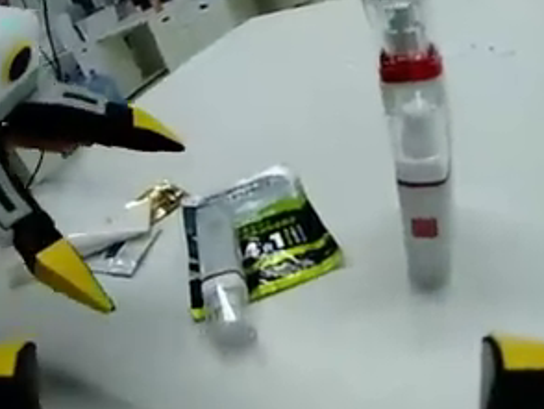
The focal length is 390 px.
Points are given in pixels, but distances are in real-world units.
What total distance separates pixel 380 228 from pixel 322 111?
0.743 ft

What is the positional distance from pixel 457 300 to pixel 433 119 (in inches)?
4.52

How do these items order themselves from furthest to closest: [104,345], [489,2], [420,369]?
[489,2] > [104,345] > [420,369]

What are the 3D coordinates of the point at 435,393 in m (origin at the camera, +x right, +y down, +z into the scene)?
(0.086, 0.101, 0.175)

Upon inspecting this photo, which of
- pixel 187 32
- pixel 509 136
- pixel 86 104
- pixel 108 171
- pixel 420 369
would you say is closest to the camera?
pixel 420 369

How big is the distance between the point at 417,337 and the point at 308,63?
527 mm

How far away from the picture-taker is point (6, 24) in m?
0.156

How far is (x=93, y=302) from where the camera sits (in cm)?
18.8

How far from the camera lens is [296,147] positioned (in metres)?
0.420

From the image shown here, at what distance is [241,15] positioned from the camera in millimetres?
2638

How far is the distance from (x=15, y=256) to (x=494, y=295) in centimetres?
51.8

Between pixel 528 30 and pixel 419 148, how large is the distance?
0.529m

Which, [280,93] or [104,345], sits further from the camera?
[280,93]

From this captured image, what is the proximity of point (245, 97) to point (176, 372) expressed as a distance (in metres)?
0.457

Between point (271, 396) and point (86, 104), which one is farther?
point (86, 104)

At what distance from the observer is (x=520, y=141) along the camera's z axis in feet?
0.987

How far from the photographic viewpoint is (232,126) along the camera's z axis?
51.6 cm

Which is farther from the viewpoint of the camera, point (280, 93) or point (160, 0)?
point (160, 0)

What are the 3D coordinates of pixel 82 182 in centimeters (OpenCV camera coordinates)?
(-28.7, -3.0, 54.0)

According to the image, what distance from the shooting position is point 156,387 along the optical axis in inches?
9.03

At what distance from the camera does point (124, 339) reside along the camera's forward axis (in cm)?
27.1

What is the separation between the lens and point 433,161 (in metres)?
0.176

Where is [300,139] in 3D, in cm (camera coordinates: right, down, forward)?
(3.2, -7.2, 42.8)
